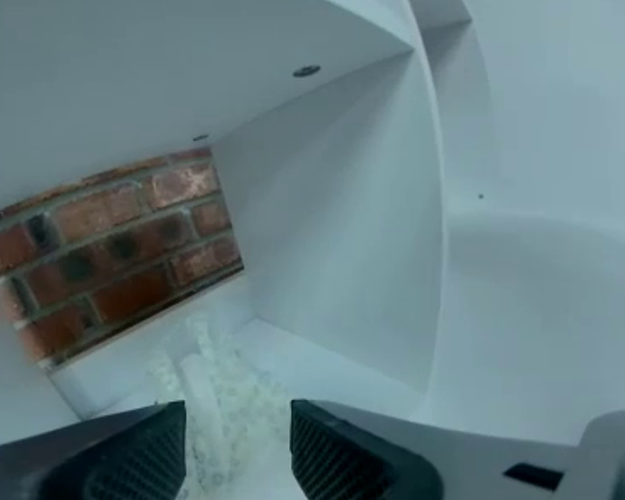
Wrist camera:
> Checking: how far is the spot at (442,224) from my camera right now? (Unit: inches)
6 inches
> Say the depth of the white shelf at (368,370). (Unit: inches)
9 inches
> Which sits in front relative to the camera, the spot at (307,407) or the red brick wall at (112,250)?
the spot at (307,407)
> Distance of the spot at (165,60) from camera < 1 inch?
no
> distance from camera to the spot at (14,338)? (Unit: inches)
5 inches
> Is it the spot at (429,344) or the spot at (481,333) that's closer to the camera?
the spot at (429,344)
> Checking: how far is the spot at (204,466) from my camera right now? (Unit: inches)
6 inches
